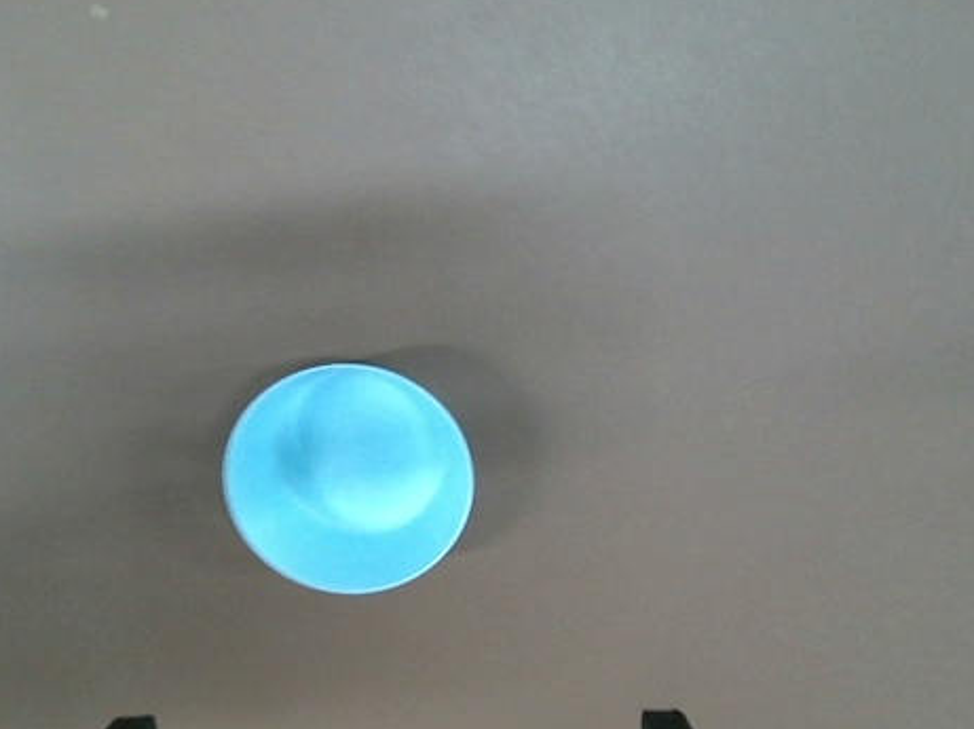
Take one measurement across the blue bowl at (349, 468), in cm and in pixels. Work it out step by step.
Real size: about 12.3 cm
Edges: (222, 479), (472, 479)
Apparent size = 472 - 222 = 250 px
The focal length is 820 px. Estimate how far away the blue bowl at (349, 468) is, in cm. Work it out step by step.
Distance from the camera = focal length * real size / apparent size = 820 * 12.3 / 250 = 40.3 cm
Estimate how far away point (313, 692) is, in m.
0.49
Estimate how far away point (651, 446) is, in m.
0.44
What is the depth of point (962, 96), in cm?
37.8
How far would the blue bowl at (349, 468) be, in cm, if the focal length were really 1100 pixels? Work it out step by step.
Distance from the camera = focal length * real size / apparent size = 1100 * 12.3 / 250 = 54.1 cm
